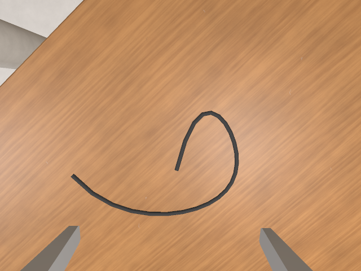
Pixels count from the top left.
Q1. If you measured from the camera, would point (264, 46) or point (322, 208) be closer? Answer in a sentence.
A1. Point (264, 46) is the nearer one.

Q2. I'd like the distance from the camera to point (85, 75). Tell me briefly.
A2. Approximately 31.0 cm.

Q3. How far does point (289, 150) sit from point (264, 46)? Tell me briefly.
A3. About 15.0 cm apart.

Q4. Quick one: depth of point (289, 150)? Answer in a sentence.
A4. The camera is 35.0 cm from point (289, 150).

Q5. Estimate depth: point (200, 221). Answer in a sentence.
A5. I'd say 36.4 cm.

